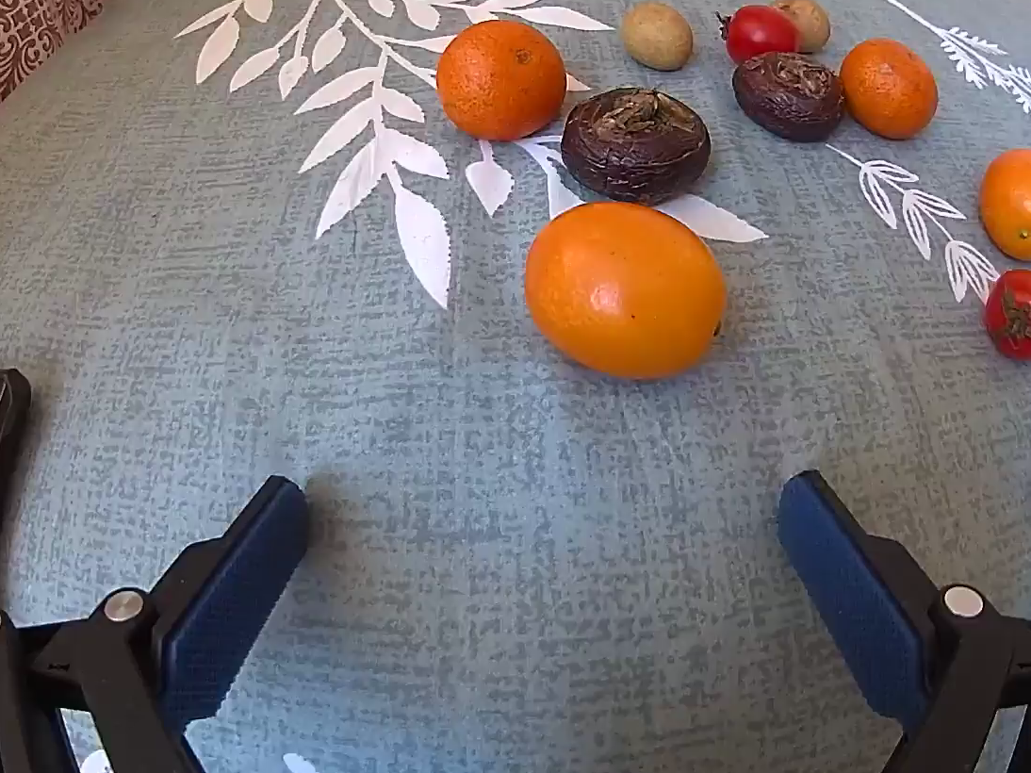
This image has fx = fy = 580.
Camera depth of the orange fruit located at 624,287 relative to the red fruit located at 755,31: closer.
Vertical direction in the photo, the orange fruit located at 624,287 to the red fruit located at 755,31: up.
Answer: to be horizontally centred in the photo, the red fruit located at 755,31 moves left.
